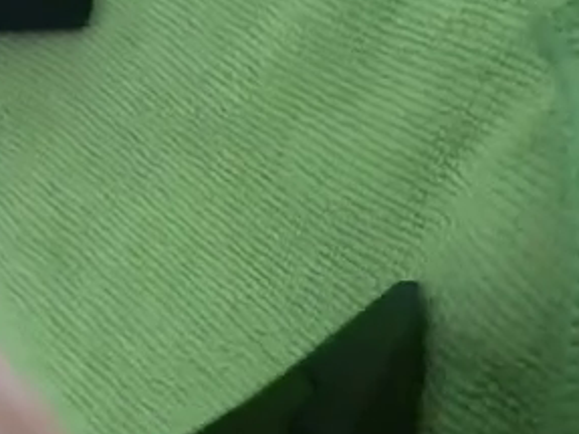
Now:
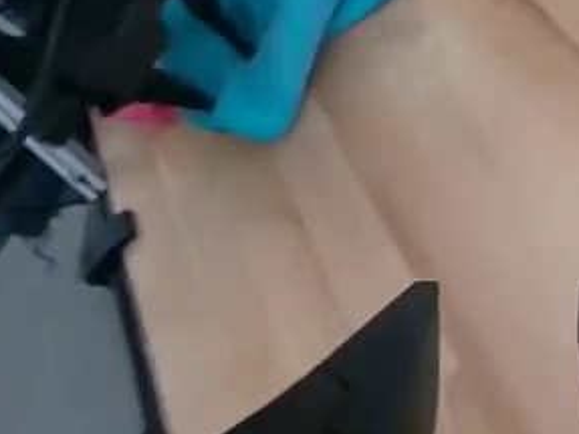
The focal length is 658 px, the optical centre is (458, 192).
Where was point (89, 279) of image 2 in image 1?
out of view
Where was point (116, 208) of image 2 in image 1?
out of view
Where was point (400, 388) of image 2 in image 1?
on the gripper
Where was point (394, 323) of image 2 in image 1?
on the gripper
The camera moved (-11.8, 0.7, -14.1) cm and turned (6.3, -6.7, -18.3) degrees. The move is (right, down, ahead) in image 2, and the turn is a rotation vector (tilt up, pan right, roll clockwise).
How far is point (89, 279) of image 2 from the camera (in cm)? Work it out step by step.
Same point in image 1: out of view, so can't triangulate
Estimated depth ~ 48.2 cm
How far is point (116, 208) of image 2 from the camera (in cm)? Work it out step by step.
Same point in image 1: out of view, so can't triangulate
Estimated depth ~ 49.8 cm
